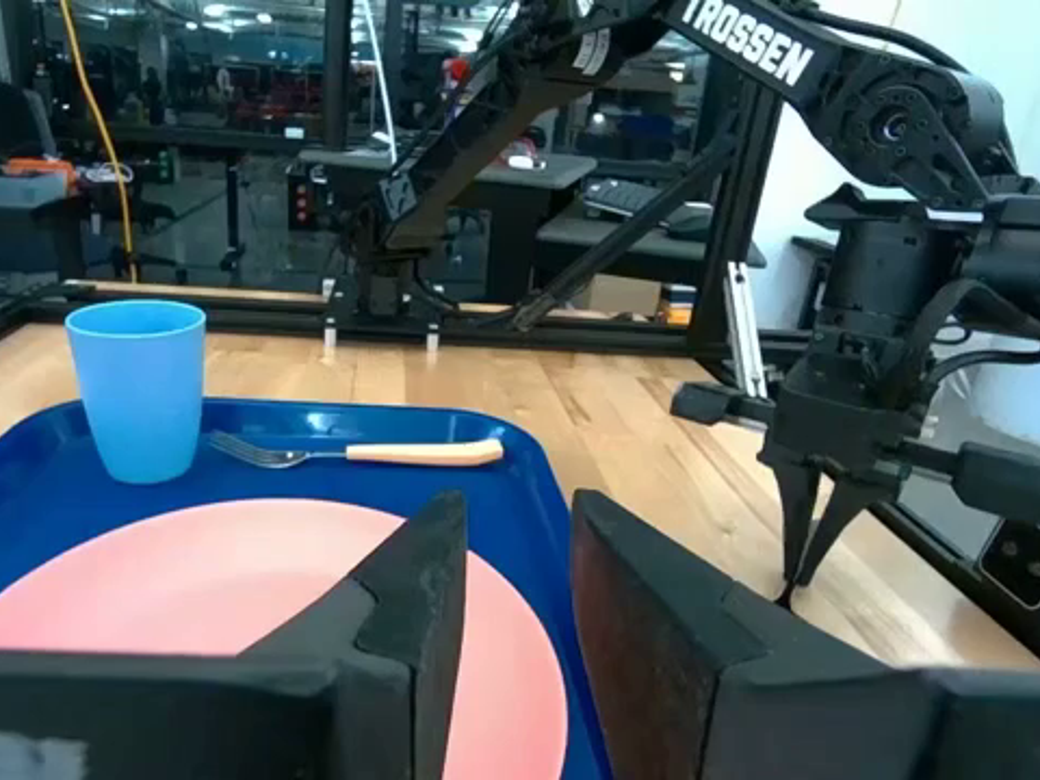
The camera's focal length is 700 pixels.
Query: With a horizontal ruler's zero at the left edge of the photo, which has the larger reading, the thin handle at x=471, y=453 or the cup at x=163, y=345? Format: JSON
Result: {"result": "the thin handle"}
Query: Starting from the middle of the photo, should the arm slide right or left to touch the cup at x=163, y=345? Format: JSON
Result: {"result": "left"}
